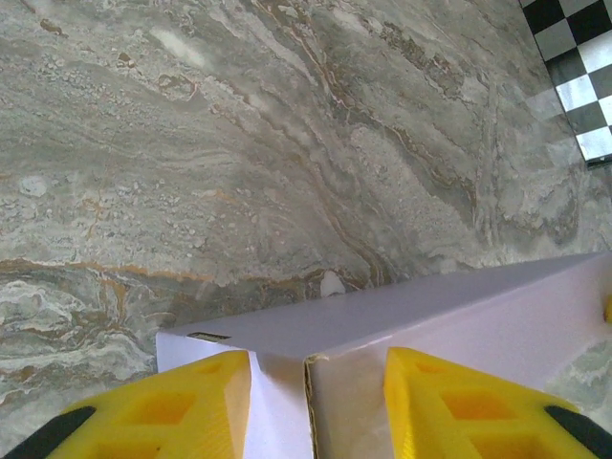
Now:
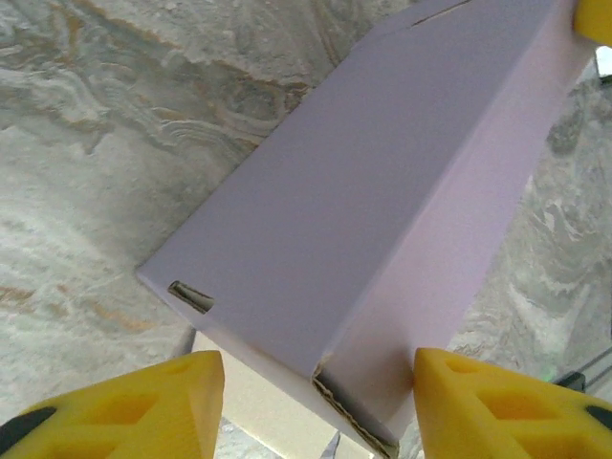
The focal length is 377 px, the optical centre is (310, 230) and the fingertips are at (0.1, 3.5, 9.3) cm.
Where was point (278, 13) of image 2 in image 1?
[290, 215]
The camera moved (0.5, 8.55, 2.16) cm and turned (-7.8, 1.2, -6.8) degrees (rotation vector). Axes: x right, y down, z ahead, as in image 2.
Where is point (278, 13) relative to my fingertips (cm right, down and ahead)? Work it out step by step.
Match in image 1: (290, 215)
Lens distortion: small
Without the rotation = (290, 215) rotated by (7.8, -1.2, 6.8) degrees = (287, 160)
Parallax in y = 160 - 13 = 147 px
Pixels from centre = 160 - 230 = -70 px
Depth = (focal length · move down - pixels from centre · move ahead) / parallax = (377 · 8.55 - (-70) · 2.16) / 147 = (3223.35 - (-151.2)) / 147 = 3374.55 / 147 = 23.0 cm
Right of the camera = (x - centre x) · depth / focal length = (278 - 310) · 23.0 / 377 = -2.0 cm
Down from the camera = (y - centre y) · depth / focal length = (13 - 230) · 23.0 / 377 = -13.2 cm
Offset = (right, down, depth) - fingertips = (-2.0, -13.2, 23.0) - (0.1, 3.5, 9.3) = (-2.1, -16.7, 13.7) cm
Between the fingers? no
